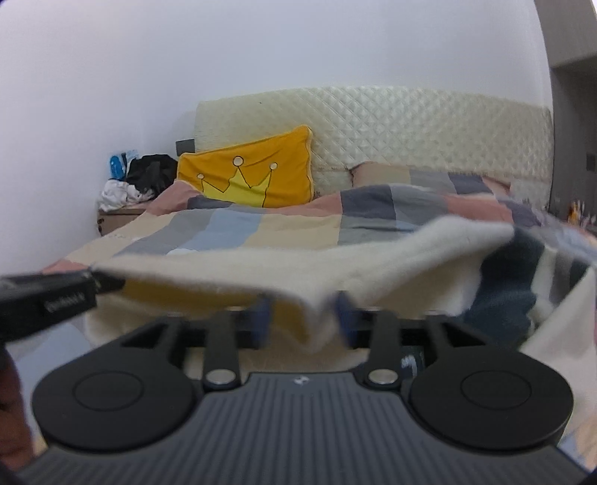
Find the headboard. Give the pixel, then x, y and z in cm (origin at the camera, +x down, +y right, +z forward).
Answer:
(410, 127), at (-42.9, 44.6, 104.0)

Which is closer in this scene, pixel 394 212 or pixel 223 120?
pixel 394 212

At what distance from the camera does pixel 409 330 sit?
0.081m

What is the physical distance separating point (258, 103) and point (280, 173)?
398 millimetres

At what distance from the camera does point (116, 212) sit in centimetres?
111.8

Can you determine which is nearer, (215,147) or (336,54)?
(336,54)

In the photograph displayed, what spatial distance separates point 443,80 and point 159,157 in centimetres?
148.3

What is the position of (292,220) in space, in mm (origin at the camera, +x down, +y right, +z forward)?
(-28, -36, 831)

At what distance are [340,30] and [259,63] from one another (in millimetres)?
435

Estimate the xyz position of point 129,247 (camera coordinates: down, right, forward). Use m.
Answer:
(0.050, -0.492, 0.667)

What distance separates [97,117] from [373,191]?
1.429m

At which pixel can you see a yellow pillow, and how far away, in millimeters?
(254, 175), 1080 millimeters

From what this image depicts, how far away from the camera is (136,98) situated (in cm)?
131.7

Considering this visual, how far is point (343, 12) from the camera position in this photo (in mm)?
1016

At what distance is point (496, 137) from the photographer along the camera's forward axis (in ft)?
3.080

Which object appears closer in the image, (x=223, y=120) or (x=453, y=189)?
(x=453, y=189)

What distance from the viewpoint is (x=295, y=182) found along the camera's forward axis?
106.6 centimetres

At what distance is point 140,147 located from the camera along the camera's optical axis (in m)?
1.428

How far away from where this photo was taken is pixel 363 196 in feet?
2.832
